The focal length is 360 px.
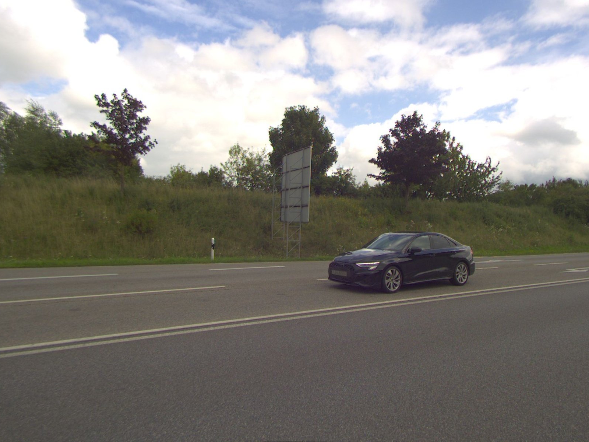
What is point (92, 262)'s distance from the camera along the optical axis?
1390 cm

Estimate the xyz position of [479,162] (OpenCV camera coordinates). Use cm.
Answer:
(2042, -615, 4025)

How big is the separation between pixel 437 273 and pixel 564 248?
79.6 ft

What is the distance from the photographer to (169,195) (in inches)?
861

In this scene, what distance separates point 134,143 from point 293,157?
8.93m

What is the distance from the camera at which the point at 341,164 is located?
34831 mm

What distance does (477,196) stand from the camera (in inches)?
1600

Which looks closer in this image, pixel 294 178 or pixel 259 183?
pixel 294 178

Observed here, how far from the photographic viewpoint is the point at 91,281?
911cm

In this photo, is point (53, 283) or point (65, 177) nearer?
point (53, 283)

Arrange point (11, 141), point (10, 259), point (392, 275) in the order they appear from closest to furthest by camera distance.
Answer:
point (392, 275)
point (10, 259)
point (11, 141)

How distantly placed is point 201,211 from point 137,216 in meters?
3.72

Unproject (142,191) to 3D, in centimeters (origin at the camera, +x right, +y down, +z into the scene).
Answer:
(-961, -176, 2280)

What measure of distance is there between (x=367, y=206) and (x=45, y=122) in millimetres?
26689

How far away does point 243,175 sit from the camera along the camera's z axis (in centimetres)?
3091

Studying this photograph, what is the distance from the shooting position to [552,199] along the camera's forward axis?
42067mm

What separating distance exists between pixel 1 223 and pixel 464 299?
20.0m

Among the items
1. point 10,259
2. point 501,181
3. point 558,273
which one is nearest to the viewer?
point 558,273

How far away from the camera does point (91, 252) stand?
660 inches

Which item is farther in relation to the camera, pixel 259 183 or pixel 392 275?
pixel 259 183

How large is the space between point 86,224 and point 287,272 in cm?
1228

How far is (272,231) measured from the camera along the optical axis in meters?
21.8

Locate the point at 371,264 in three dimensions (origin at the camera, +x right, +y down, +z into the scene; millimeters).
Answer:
(1846, 1005, 8739)
